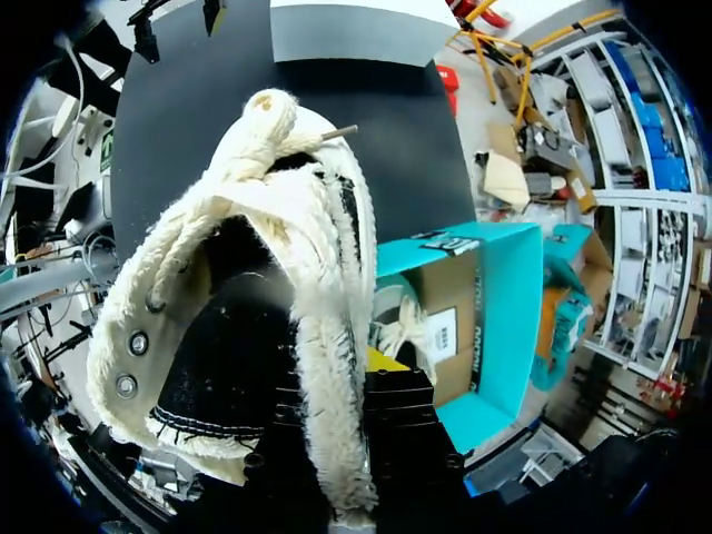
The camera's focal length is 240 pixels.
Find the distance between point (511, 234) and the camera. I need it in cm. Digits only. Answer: 24.1
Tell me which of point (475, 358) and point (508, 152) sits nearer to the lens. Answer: point (475, 358)
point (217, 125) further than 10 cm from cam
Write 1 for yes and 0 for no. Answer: 1
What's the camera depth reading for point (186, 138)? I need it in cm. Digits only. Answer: 27.0
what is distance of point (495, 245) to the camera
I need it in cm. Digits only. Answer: 34.7
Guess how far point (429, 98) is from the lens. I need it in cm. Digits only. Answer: 35.1
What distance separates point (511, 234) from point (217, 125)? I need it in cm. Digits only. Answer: 45.5
